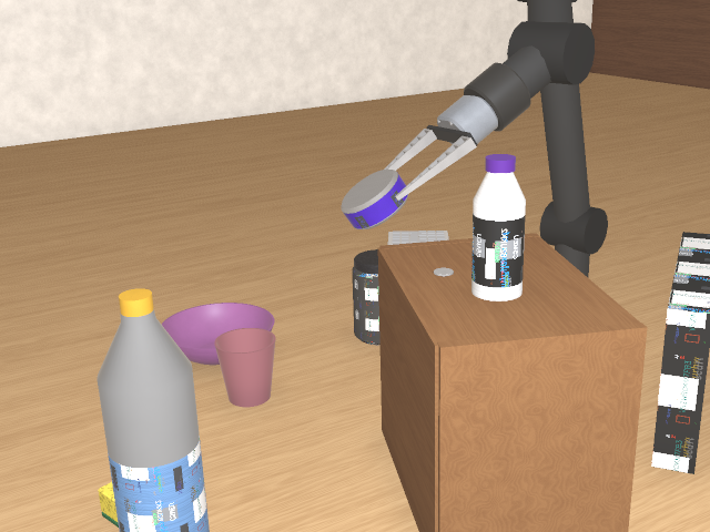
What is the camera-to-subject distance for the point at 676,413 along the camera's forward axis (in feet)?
3.351

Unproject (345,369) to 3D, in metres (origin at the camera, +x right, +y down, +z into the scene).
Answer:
(-0.014, 0.158, 1.324)

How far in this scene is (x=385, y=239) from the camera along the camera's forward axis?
190.4 cm

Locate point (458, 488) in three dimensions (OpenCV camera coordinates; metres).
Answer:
(0.101, 0.217, 0.850)

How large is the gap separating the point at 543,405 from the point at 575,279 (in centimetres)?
17.3

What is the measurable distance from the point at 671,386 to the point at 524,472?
0.864ft

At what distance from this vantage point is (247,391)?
121.2 centimetres

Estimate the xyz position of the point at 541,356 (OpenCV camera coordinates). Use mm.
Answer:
(175, 85, 815)

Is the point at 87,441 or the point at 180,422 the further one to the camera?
the point at 87,441

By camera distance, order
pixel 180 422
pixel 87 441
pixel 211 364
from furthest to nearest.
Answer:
pixel 211 364
pixel 87 441
pixel 180 422

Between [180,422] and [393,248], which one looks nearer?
[180,422]

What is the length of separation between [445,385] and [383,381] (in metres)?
0.306

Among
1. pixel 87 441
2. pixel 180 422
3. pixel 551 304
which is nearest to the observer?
pixel 180 422

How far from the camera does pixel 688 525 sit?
948 mm

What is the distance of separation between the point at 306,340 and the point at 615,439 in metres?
0.660

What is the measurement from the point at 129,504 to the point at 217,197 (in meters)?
1.509

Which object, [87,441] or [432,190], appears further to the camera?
[432,190]

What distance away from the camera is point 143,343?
2.586ft

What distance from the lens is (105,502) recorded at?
0.978 m

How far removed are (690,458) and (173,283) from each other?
3.346ft

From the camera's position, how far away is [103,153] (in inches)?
111.21

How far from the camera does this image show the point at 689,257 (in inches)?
44.74

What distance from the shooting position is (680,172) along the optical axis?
7.796ft
